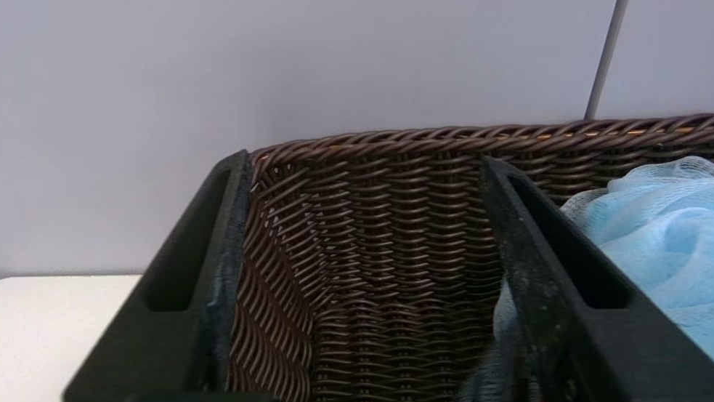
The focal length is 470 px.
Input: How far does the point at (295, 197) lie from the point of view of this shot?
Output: 24.0 centimetres
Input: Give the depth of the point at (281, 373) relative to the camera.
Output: 21.4 centimetres
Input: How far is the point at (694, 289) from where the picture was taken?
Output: 14.7 centimetres
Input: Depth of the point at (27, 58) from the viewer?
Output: 21.1 centimetres
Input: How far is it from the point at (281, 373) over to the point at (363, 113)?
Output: 12.8 centimetres
